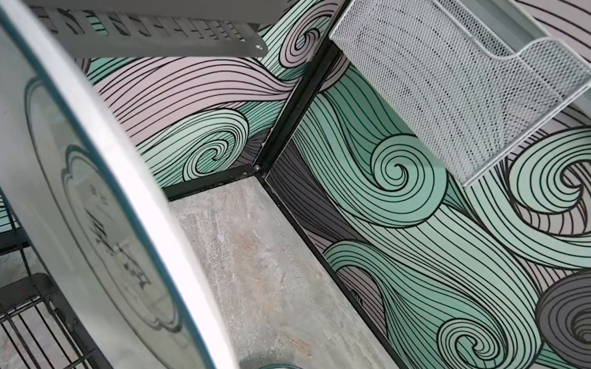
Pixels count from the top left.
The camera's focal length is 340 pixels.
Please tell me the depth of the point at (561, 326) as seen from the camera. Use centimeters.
52.4 centimeters
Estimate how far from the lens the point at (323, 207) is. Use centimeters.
72.1 centimeters
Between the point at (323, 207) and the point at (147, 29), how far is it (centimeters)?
55.6 centimeters
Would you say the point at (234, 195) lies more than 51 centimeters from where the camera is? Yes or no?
yes
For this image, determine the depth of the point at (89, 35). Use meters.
0.176 meters
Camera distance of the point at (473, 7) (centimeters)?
46.3 centimeters
